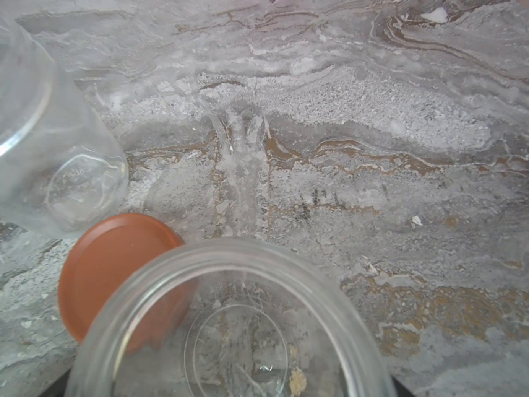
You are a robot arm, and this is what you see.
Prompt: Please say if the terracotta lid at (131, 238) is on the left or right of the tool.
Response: left

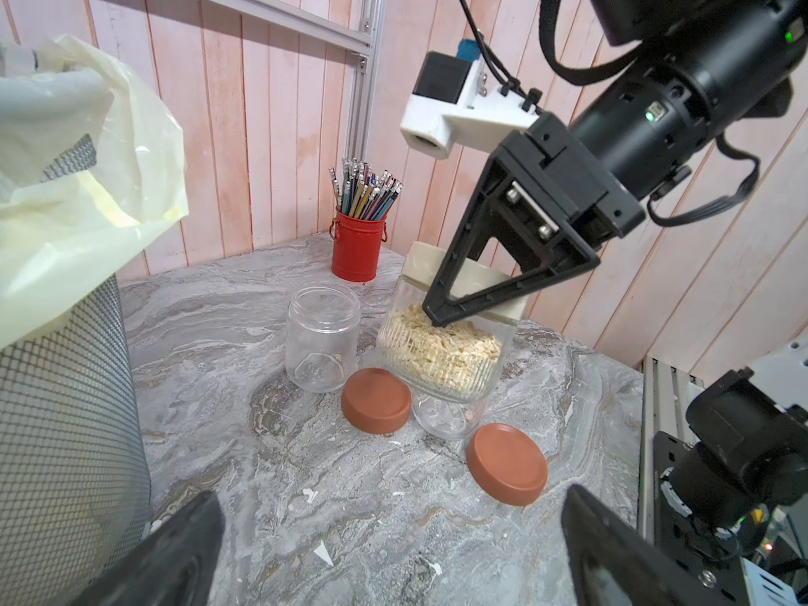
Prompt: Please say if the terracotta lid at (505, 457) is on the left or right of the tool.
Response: right

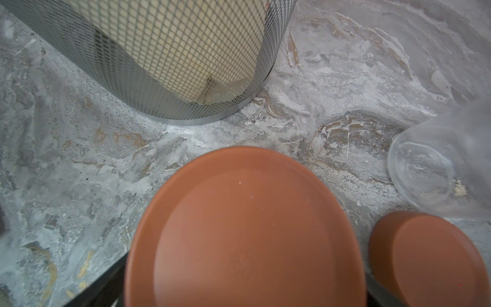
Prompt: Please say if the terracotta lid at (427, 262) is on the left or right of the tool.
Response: right

